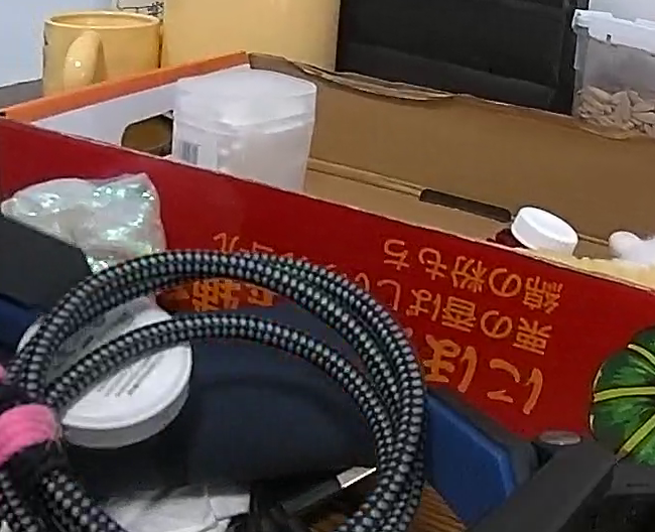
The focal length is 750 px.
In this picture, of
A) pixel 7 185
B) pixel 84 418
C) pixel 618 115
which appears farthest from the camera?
pixel 618 115

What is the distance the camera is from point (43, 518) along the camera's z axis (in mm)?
112

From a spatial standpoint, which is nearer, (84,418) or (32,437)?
(32,437)

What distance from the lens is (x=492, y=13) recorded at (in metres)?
0.565

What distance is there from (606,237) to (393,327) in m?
0.323

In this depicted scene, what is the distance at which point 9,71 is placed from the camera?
102.0cm

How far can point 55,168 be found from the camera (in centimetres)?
28.9

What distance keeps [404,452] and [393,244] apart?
0.377 feet

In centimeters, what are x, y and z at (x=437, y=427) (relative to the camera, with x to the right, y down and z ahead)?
(2.1, 2.9, 13.5)

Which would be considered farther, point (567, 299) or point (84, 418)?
point (567, 299)

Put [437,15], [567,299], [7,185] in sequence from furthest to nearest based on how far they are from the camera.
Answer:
1. [437,15]
2. [7,185]
3. [567,299]

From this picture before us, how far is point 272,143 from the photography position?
1.048 feet

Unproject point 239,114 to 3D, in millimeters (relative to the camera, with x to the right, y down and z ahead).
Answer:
(-36, -63, 308)

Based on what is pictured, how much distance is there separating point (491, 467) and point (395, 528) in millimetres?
22

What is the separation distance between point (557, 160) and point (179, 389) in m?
0.337

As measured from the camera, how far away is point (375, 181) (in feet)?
1.583

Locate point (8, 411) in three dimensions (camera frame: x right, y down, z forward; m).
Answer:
(-0.052, 0.025, 0.115)

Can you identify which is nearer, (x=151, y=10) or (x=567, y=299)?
(x=567, y=299)

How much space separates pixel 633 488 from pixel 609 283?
134mm

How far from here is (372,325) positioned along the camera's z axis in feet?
0.502

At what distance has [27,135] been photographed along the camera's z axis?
290mm

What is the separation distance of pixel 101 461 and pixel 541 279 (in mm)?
137

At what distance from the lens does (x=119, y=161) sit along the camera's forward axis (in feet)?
0.895
